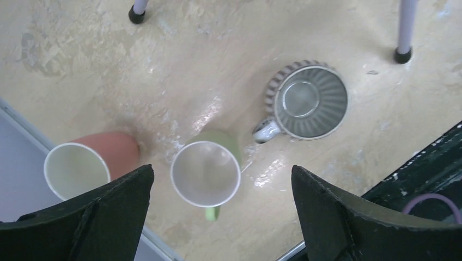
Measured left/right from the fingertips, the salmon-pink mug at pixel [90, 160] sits 18.7 cm to the left.
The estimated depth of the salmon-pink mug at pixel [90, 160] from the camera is 31.5 cm.
